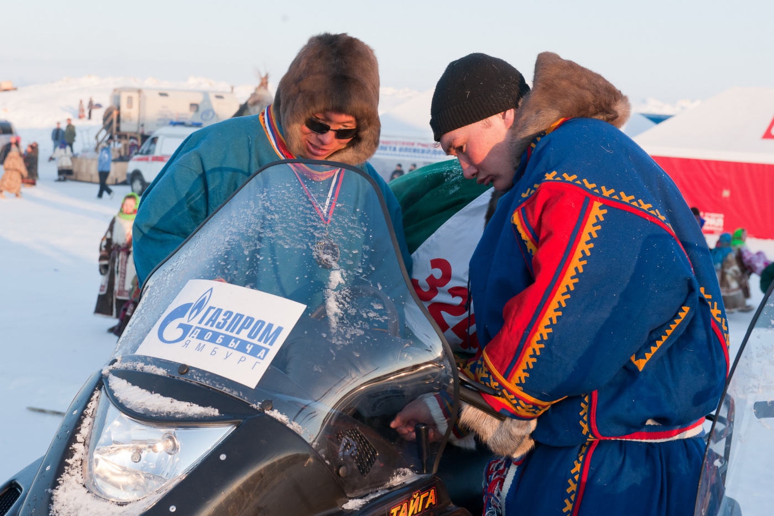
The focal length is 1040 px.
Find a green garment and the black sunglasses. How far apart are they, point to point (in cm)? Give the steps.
Green garment: pixel (212, 187), depth ≈ 257.1 cm
Black sunglasses: pixel (327, 127), depth ≈ 259.8 cm
Offset across the image ≈ 32.0 cm
Depth offset = 259.8 - 257.1 = 2.7 cm
Total distance = √(offset across the image² + depth offset²) = √(32.0² + 2.7²) = 32.1 cm
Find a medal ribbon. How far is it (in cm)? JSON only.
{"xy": [283, 147], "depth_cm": 270.5}
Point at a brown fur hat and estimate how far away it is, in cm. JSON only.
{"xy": [333, 91], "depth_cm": 256.4}
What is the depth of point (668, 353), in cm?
200.7
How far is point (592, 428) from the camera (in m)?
2.024
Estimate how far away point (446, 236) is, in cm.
259.0
